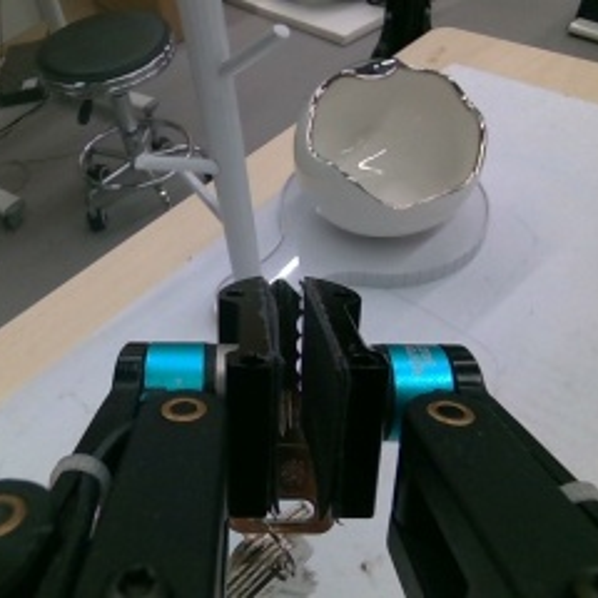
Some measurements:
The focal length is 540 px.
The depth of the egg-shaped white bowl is 42.6 cm.
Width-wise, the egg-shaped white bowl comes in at 13.1 cm.
